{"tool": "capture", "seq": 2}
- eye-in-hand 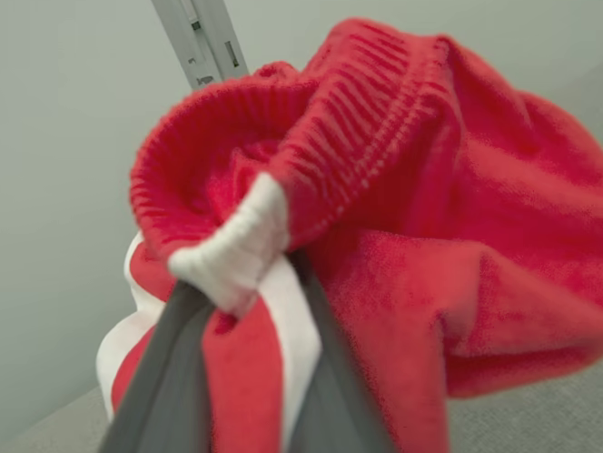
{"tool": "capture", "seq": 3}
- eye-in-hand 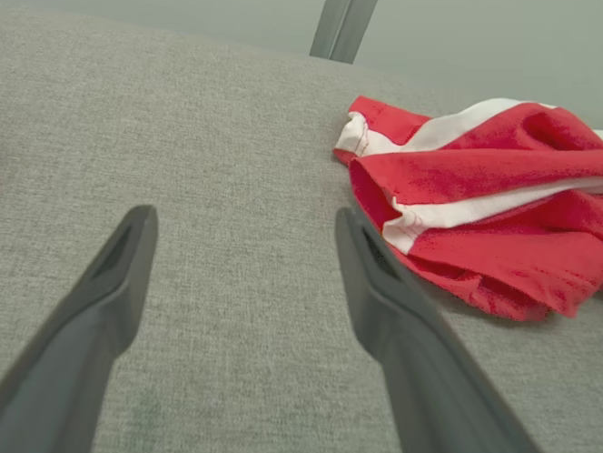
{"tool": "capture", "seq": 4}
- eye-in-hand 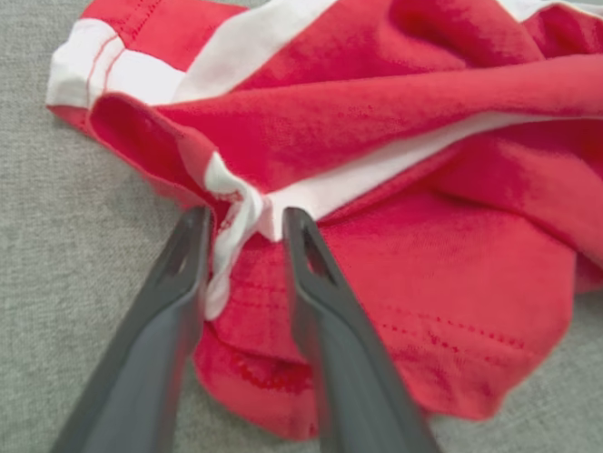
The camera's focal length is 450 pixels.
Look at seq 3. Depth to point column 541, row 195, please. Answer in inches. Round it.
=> around 9 inches
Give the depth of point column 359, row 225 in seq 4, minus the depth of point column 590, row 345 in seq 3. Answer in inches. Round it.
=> -4 inches
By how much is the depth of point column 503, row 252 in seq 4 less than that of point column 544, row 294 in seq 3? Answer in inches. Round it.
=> 4 inches
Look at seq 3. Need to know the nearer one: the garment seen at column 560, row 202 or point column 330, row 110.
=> the garment seen at column 560, row 202
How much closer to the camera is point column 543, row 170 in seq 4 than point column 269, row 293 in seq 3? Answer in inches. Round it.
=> 3 inches
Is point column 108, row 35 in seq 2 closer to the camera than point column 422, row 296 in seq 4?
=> no
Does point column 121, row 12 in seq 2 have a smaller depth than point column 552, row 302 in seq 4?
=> no
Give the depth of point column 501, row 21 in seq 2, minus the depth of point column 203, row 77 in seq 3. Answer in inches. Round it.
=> 17 inches
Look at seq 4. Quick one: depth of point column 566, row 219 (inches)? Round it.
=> around 5 inches
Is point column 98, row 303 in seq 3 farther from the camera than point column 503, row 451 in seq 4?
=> no
